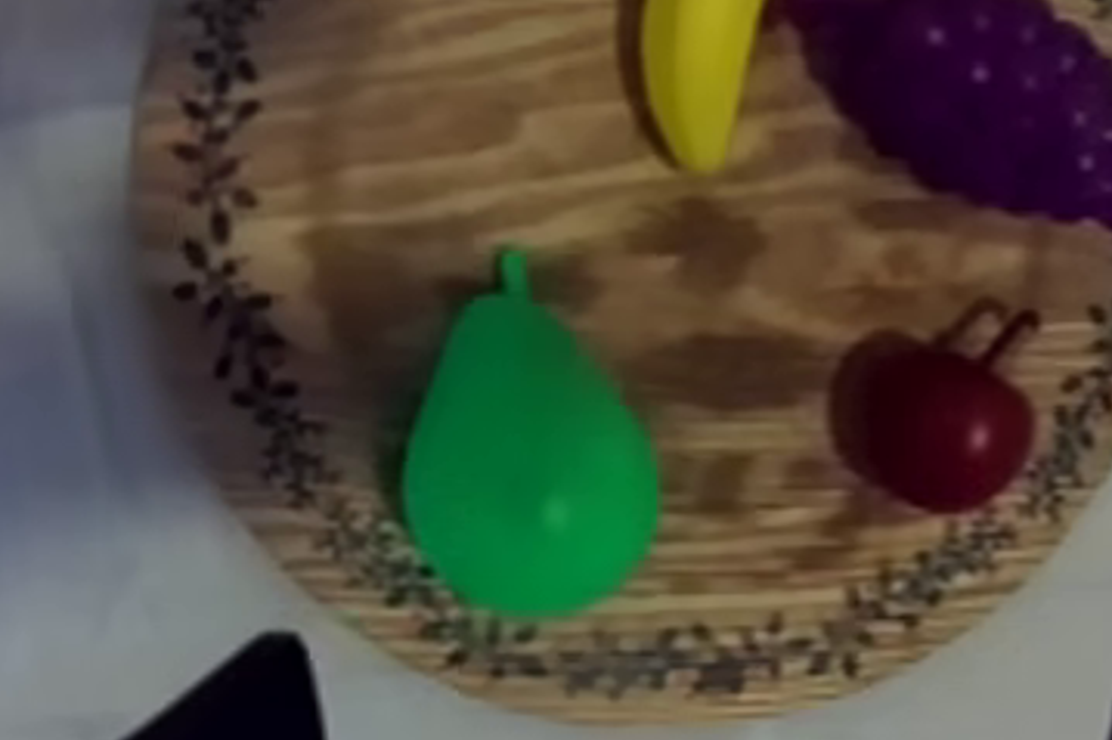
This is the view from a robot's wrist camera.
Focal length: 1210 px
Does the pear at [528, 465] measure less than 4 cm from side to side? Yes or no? no
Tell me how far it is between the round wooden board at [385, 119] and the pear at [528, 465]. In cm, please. approx. 11.0 cm
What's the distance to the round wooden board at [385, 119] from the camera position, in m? approx. 0.324 m
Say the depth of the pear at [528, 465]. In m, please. approx. 0.304 m
